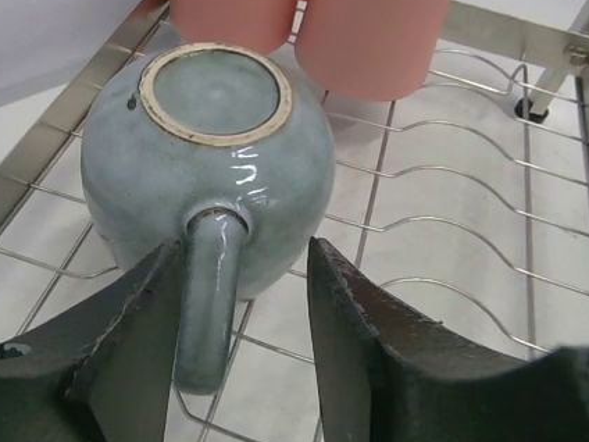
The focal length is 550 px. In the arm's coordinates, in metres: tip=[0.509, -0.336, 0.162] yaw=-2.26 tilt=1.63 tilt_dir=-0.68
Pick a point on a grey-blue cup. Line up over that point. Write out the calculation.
Grey-blue cup: pixel (209, 148)
Where the gripper would land: (241, 287)
Gap right in the picture ≈ -0.013 m
Gap up in the picture ≈ 0.035 m
Picture right, in the arm's axes = (cos(yaw), sin(yaw)) = (cos(-2.26), sin(-2.26)) = (-0.636, -0.772)
Picture up, in the arm's axes = (-sin(yaw), cos(yaw)) = (0.772, -0.636)
Move = gap right · picture right + gap up · picture up = -0.013 · (-0.636, -0.772) + 0.035 · (0.772, -0.636) = (0.035, -0.012) m
New position = tip + move = (0.509, -0.336) + (0.035, -0.012) = (0.544, -0.348) m
Distance to move = √(0.035² + (-0.012)²) = 0.037 m
Lined up before moving (within 0.02 m)? 0.037 ≥ 0.02, so no
